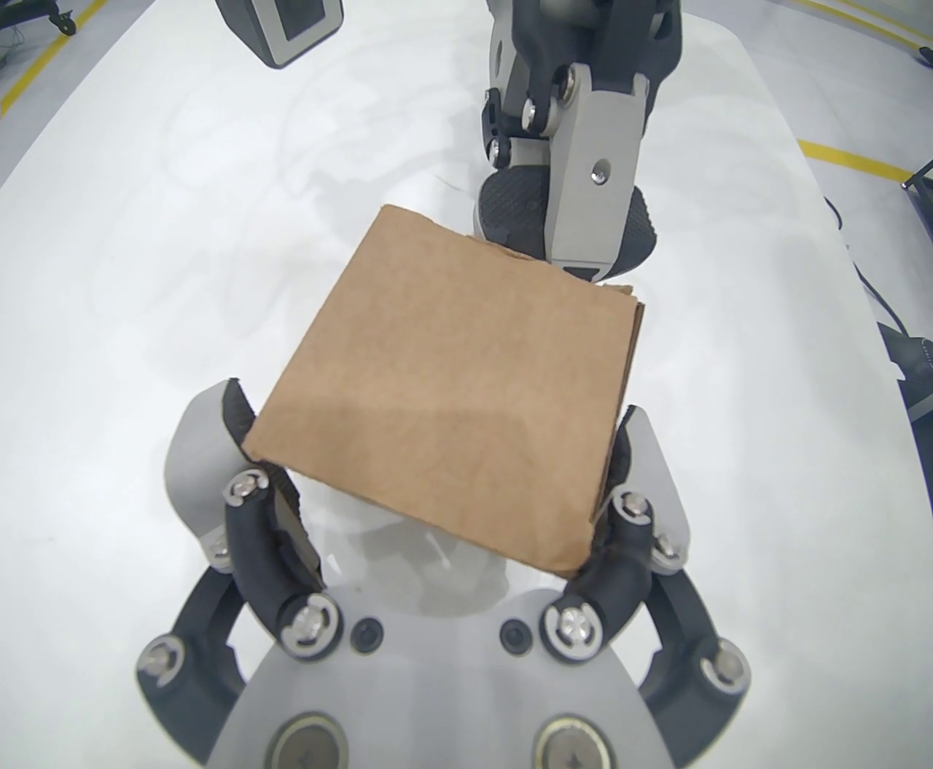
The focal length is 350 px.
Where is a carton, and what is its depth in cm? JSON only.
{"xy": [451, 378], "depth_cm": 9.2}
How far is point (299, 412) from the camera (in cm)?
8.4
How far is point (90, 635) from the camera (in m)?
0.125
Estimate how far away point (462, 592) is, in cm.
14.3
